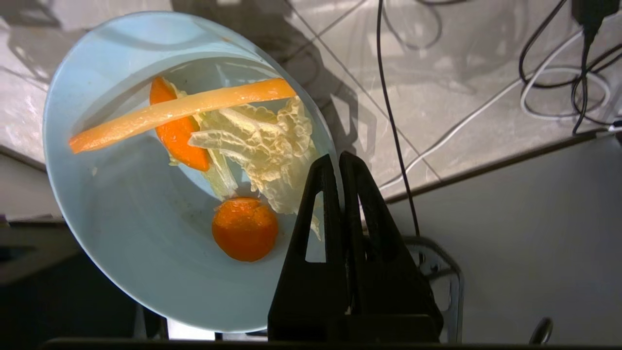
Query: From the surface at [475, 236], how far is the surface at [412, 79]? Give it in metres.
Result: Estimated: 0.397 m.
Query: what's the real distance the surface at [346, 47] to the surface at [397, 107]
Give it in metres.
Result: Close to 0.184 m.
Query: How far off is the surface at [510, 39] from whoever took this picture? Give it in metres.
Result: Close to 0.543 m.
